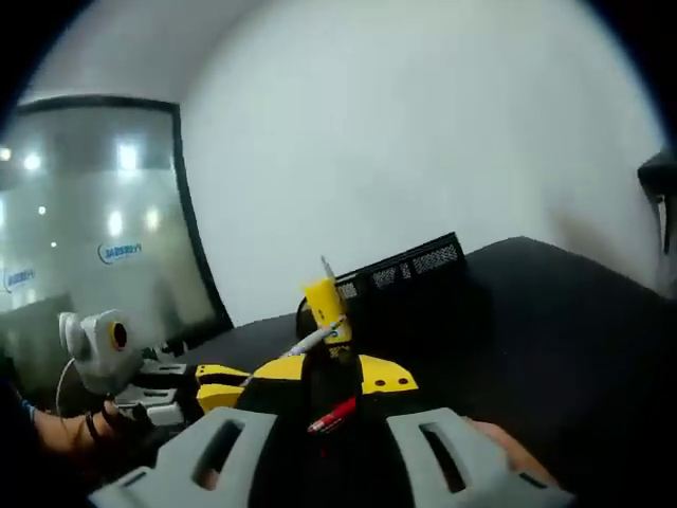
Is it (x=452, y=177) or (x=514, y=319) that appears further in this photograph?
(x=452, y=177)

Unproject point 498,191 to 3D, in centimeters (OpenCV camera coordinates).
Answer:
(39.8, -15.7, 43.2)

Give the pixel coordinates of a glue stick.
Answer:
(327, 302)

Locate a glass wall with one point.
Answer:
(95, 243)

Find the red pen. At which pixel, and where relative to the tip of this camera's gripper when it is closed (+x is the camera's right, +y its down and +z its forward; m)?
[332,416], offset (-0.015, 0.082, 0.027)

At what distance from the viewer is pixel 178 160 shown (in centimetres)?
101.2

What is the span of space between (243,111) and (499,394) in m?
1.082

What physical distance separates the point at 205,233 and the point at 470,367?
116.4 cm

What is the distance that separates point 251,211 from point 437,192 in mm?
656

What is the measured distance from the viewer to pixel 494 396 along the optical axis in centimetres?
10.1

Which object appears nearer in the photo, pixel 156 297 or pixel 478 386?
pixel 478 386

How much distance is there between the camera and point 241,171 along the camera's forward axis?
0.800 meters

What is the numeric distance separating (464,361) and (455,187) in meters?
0.459

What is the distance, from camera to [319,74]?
578mm

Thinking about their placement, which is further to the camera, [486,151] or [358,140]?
[358,140]

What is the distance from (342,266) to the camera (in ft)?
2.229

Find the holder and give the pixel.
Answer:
(407,269)

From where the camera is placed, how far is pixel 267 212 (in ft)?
2.537

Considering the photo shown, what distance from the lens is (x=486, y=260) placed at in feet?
1.285

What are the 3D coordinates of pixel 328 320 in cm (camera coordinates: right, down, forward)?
(-1.0, 7.7, 25.6)

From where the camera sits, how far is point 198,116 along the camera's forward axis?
909 mm
